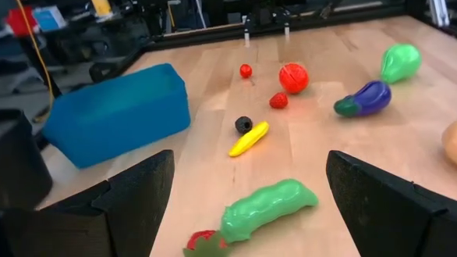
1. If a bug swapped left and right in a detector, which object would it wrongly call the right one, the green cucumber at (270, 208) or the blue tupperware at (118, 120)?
The blue tupperware
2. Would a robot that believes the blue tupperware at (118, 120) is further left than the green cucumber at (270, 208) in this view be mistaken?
No
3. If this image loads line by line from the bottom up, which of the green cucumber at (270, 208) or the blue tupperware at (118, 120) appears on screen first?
The green cucumber
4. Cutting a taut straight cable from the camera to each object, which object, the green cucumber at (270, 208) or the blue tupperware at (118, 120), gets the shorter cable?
The green cucumber
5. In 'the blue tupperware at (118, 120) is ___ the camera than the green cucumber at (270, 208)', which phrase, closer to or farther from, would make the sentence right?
Farther from
